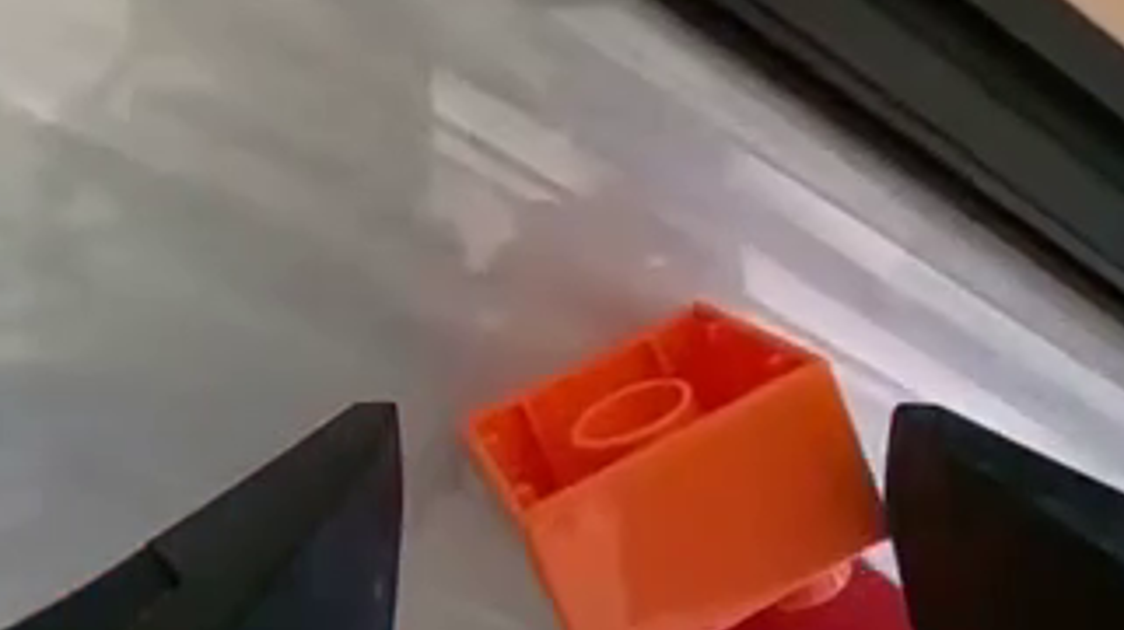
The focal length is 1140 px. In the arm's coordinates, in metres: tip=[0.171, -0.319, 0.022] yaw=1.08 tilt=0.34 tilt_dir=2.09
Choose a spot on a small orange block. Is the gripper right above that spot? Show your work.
Small orange block: at (677, 467)
Going straight down, the gripper lands at: (632, 465)
Offset right in the picture: about 0.003 m
Offset up in the picture: about 0.001 m
Picture right, in the arm's axes = (cos(yaw), sin(yaw)) = (cos(1.08), sin(1.08)) = (0.471, 0.882)
Picture up, in the arm's axes = (-sin(yaw), cos(yaw)) = (-0.882, 0.471)
Move = offset right * picture right + offset up * picture up = 0.003 * (0.471, 0.882) + 0.001 * (-0.882, 0.471) = (0.001, 0.003) m
Goal = tip + move = (0.171, -0.319) + (0.001, 0.003) = (0.172, -0.316) m
Length of the move = sqrt(0.001^2 + 0.003^2) = 0.003 m
Lined up (within 0.02 m)? 0.003 < 0.02, so yes
